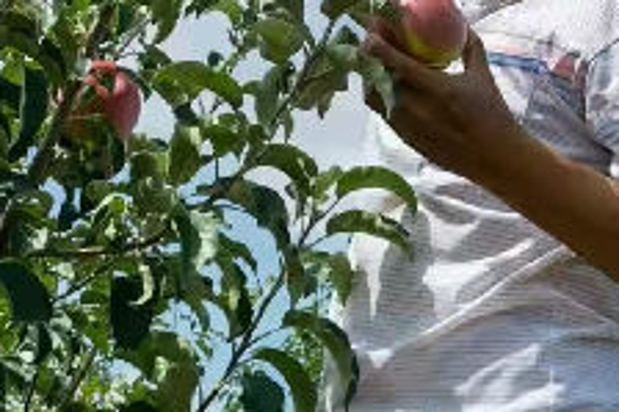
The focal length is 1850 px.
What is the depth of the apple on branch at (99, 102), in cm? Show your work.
Edges: (97, 61), (79, 134)
Physical size: about 7.5 cm
Apparent size = sqrt((97 - 79)^2 + (134 - 61)^2) = 75 px
Depth = focal length * physical size / apparent size = 1850 * 7.5 / 75 = 185.0 cm
